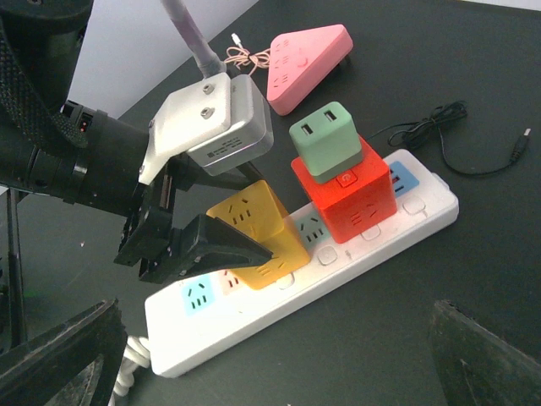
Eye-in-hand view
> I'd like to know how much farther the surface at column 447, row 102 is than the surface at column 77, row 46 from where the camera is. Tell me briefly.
Approximately 215 mm.
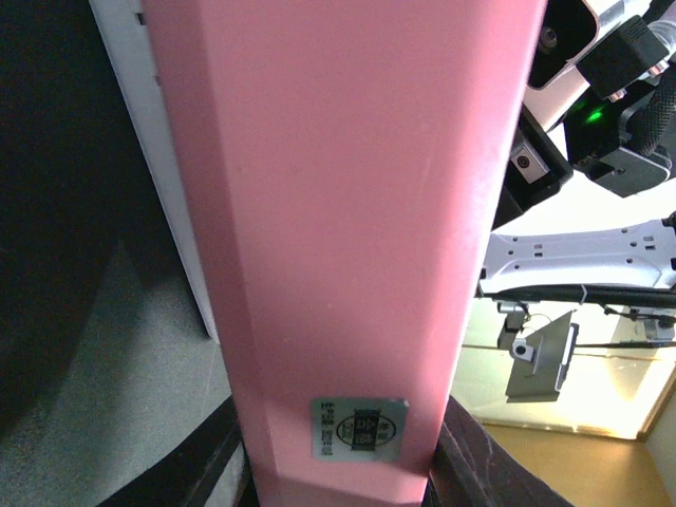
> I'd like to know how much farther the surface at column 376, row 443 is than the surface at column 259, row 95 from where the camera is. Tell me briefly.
Approximately 28 mm.
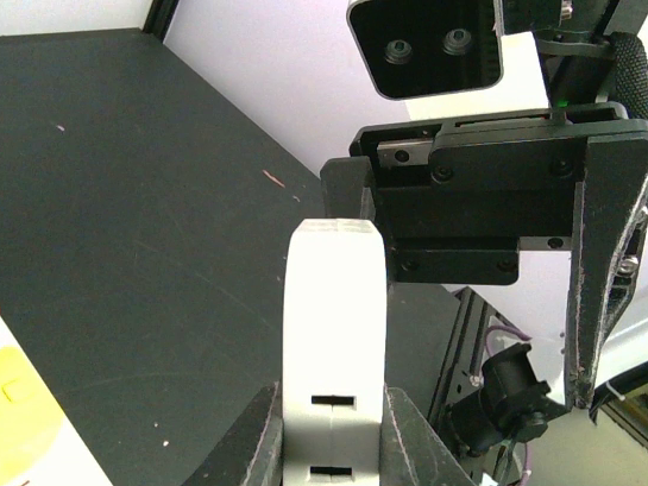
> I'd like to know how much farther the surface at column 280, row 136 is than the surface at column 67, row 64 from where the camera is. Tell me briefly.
Approximately 217 mm.
